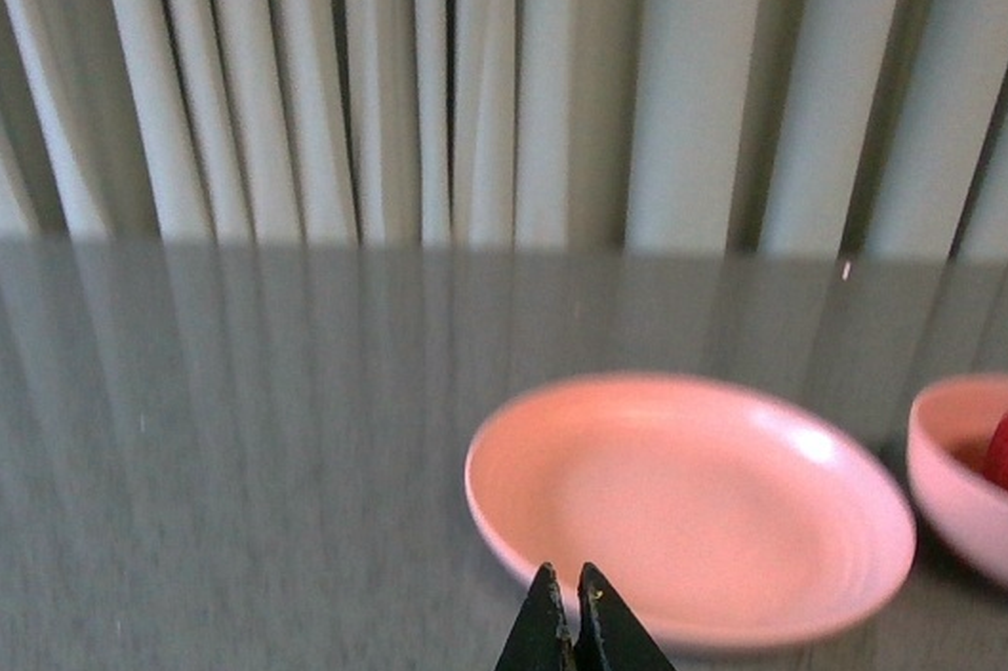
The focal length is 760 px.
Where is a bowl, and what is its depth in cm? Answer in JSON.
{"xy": [1003, 517], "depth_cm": 28.5}
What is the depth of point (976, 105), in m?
0.647
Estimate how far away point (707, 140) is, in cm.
67.6
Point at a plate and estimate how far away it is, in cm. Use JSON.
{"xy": [692, 502], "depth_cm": 36.7}
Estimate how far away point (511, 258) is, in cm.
69.8
